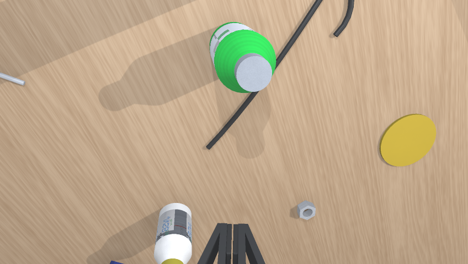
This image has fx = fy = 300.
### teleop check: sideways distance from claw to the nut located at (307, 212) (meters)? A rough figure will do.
0.12 m to the right, roughly.

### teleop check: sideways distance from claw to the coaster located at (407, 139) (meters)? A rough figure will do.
0.26 m to the right, roughly.

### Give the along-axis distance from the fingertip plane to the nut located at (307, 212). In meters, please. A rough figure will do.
The nut located at (307, 212) is 0.29 m ahead.

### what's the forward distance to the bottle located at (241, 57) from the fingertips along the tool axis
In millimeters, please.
Roughly 133 mm.

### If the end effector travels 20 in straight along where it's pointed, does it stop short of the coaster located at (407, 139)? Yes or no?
no

